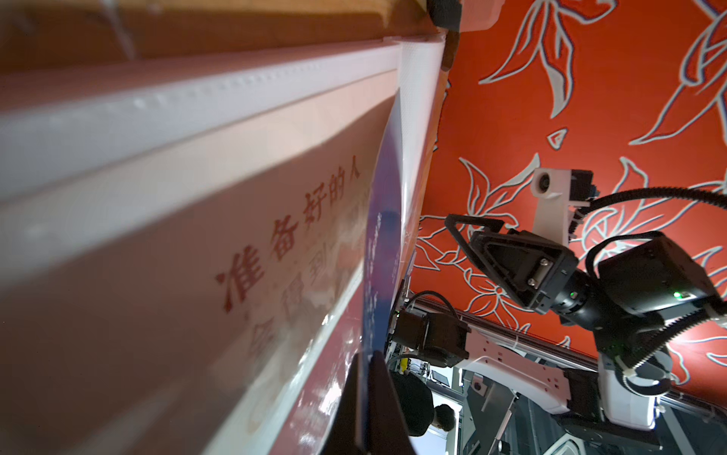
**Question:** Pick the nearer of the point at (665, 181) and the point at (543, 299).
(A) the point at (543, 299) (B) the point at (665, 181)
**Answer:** (A) the point at (543, 299)

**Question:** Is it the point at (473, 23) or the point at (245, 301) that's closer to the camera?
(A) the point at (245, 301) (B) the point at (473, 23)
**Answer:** (A) the point at (245, 301)

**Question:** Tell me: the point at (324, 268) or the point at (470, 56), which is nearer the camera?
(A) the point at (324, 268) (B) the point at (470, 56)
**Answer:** (A) the point at (324, 268)

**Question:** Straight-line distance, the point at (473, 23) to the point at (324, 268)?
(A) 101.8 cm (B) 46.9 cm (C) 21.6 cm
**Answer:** (C) 21.6 cm

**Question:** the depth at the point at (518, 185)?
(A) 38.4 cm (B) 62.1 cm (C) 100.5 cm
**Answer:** (B) 62.1 cm

